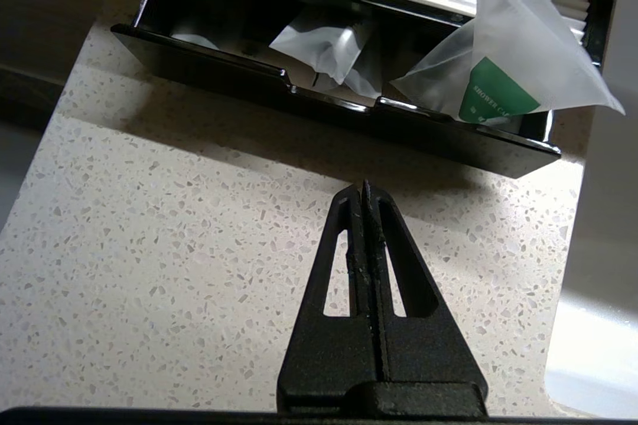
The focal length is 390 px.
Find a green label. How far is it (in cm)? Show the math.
Location: (504, 77)
Edge pixels: (475, 123), (512, 79)
Size in pixels = sqrt((512 - 475)^2 + (123 - 79)^2) = 57 px
Physical size ≈ 2.2 cm
Distance from the camera = focal length * physical size / size in pixels = 390 * 2.2 / 57 = 15.1 cm
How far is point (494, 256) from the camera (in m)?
0.222
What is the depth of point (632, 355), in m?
0.337
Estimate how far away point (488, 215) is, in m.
0.226
